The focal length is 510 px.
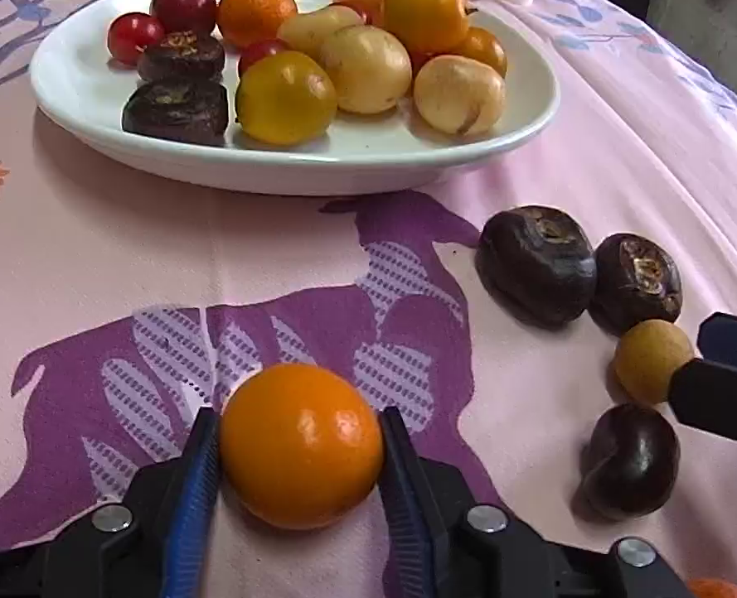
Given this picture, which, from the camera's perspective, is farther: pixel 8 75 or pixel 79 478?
pixel 8 75

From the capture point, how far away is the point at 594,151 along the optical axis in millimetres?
251

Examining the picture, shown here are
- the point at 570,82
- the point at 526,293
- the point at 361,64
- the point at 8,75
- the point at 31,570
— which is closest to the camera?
the point at 31,570

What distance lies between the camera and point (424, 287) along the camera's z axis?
16.8 centimetres

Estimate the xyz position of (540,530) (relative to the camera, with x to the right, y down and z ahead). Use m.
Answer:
(0.048, 0.062, 0.123)

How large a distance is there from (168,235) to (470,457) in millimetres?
121

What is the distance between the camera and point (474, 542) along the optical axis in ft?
0.248

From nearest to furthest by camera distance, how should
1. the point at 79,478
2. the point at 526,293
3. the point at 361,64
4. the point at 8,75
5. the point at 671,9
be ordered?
the point at 79,478
the point at 526,293
the point at 361,64
the point at 8,75
the point at 671,9

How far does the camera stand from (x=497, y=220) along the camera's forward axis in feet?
0.562

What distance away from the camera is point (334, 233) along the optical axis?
6.99 inches

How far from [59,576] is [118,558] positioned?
0.037ft

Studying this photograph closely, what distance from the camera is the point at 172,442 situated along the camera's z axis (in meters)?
0.122

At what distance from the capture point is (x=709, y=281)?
19.8 cm

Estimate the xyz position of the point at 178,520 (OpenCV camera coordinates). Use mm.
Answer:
(-31, 38, 76)

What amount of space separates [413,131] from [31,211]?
16.2 cm

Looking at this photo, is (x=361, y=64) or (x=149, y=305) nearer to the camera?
(x=149, y=305)

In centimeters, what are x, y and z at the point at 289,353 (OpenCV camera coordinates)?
(-2.3, 1.6, 14.6)

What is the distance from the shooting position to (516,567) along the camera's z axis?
68mm

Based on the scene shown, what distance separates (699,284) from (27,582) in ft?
0.822

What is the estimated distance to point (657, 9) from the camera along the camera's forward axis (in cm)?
123.3

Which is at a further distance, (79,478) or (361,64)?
(361,64)

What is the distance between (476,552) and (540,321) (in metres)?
0.107

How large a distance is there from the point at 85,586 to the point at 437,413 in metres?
0.104
